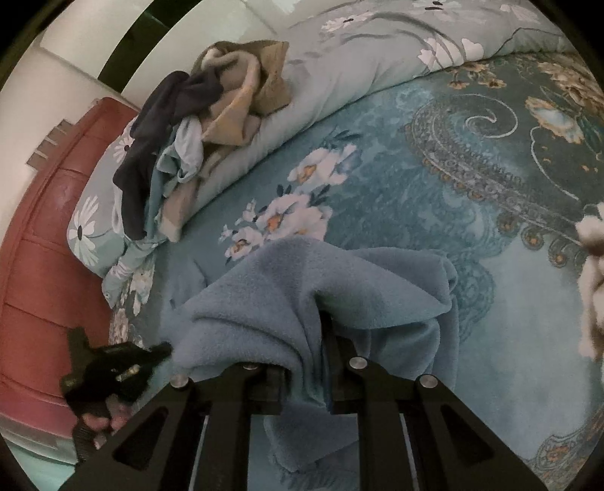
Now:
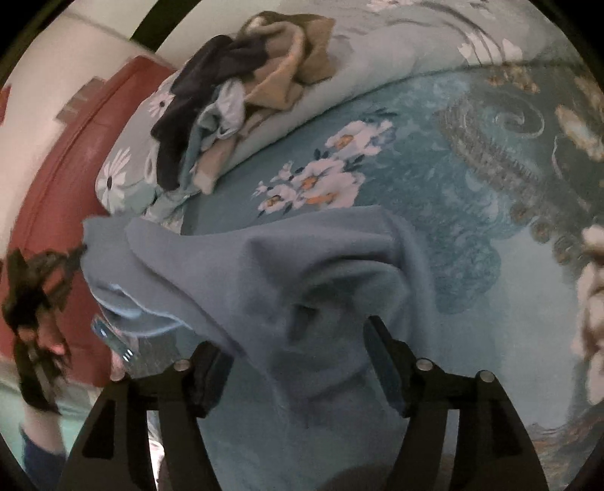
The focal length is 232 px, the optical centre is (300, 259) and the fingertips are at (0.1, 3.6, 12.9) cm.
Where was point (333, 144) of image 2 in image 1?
[296, 178]
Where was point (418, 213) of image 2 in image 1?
[396, 244]
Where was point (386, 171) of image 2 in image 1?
[355, 200]
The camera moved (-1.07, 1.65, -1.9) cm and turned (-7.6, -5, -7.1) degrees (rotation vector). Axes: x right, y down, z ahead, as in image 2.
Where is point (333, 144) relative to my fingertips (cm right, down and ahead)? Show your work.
Match in image 1: (296, 178)
Lens distortion: small
Without the rotation = (296, 178) rotated by (7.6, 5, 7.1) degrees = (329, 143)
Shift in x = 329 - 333 = -4 px, too small to triangulate
Depth ≈ 28.5 cm
Right of the camera ≈ 4.5 cm
Down from the camera ≈ -15.5 cm
From the fingertips = (right, down, depth) - fingertips = (4.5, -15.5, 28.5) - (0.1, 3.6, 12.9) = (4.4, -19.1, 15.6) cm
Between the fingers? no
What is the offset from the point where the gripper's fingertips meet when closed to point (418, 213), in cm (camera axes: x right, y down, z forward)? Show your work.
Match in image 1: (396, 244)
Lens distortion: too large to triangulate
Depth ≈ 19.0 cm
Right of the camera ≈ 10.8 cm
Down from the camera ≈ -4.2 cm
From the fingertips = (right, down, depth) - fingertips = (10.8, -4.2, 19.0) - (0.1, 3.6, 12.9) = (10.7, -7.8, 6.1) cm
Between the fingers? no
